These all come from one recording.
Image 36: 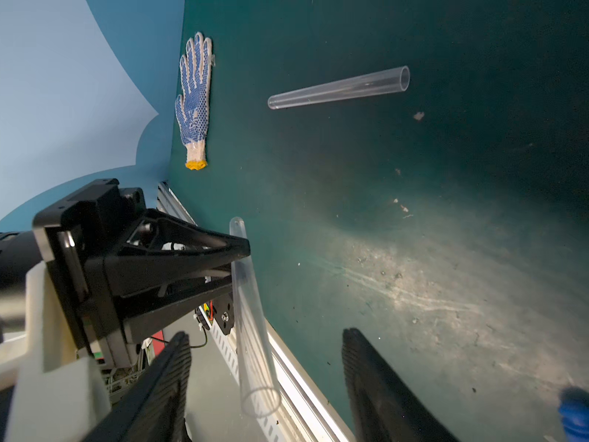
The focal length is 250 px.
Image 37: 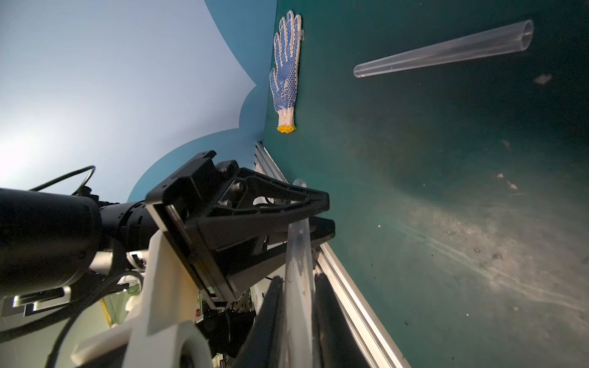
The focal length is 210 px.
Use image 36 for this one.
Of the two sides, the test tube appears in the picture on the right.
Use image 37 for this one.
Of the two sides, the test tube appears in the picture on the right.
